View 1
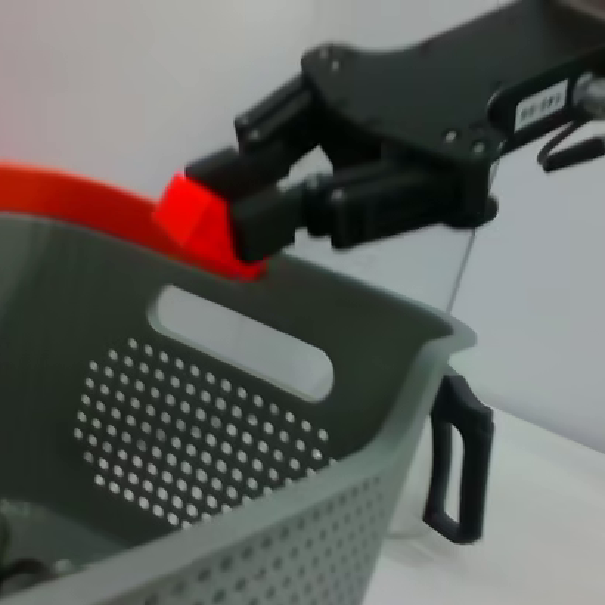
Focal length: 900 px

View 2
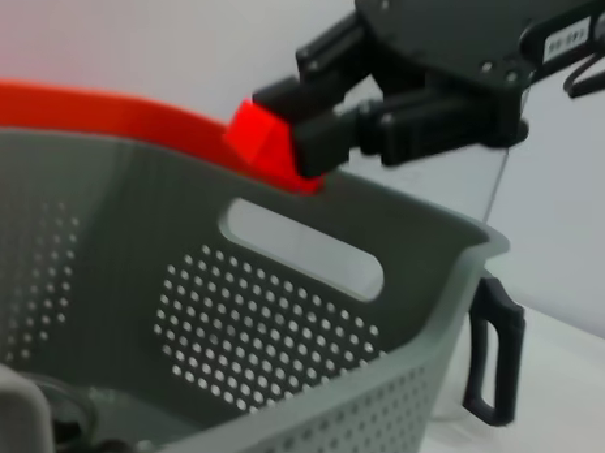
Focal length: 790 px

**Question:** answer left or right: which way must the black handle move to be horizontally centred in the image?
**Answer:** left

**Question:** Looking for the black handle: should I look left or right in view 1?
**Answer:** right

